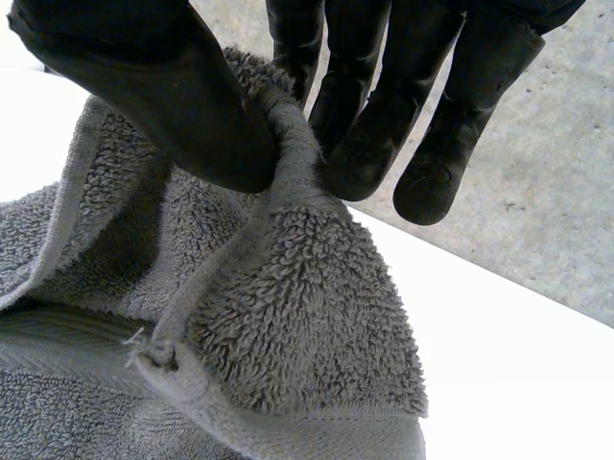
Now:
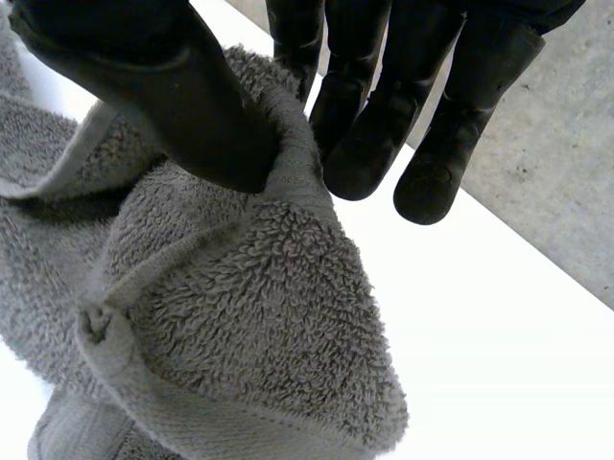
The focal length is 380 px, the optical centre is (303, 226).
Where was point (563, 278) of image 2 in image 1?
[439, 253]
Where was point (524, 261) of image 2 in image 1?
[403, 247]
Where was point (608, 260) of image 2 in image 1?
[466, 227]
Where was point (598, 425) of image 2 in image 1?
[496, 365]
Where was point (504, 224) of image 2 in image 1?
[379, 222]
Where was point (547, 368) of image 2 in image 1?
[445, 331]
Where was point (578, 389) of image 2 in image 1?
[474, 340]
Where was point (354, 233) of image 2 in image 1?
hidden
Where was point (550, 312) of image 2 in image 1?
[436, 284]
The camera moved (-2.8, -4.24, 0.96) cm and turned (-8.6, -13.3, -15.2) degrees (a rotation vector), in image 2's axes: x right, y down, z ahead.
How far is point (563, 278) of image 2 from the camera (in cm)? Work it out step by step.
Same point in image 1: (439, 253)
Lens distortion: small
With the camera's turn undone = (439, 253) rotated by (8.6, 13.3, 15.2) degrees = (541, 247)
Disparity in y = 247 − 278 = -31 px
Pixels from centre = 247 − 226 = 21 px
Depth = (focal length × move down − pixels from centre × move ahead) / disparity = (380 × (-4.24) − 21 × 0.96) / (-31) = (-1611.2 − 20.16) / (-31) = -1631.36 / (-31) = 52.6 cm
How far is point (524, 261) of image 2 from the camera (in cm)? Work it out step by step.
Same point in image 1: (403, 247)
Lens distortion: small
With the camera's turn undone = (403, 247) rotated by (8.6, 13.3, 15.2) degrees = (502, 230)
Disparity in y = 230 − 261 = -31 px
Pixels from centre = 230 − 226 = 4 px
Depth = (focal length × move down − pixels from centre × move ahead) / disparity = (380 × (-4.24) − 4 × 0.96) / (-31) = (-1611.2 − 3.84) / (-31) = -1615.04 / (-31) = 52.1 cm
